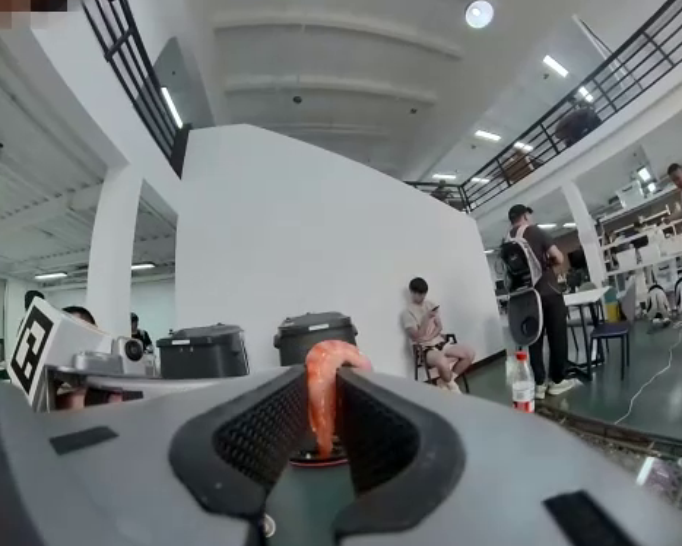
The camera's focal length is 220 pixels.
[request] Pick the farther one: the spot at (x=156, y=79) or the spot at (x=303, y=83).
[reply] the spot at (x=303, y=83)
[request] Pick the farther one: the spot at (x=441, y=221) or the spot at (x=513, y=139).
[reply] the spot at (x=513, y=139)
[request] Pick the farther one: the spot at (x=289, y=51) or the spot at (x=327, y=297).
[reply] the spot at (x=289, y=51)
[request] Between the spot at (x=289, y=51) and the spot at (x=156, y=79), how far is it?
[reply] around 10.1 feet
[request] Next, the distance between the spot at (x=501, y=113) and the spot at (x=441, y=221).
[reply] around 17.1 feet
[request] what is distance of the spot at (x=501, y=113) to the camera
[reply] around 14.8 feet
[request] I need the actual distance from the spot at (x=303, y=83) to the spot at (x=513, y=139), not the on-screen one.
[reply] around 22.4 feet
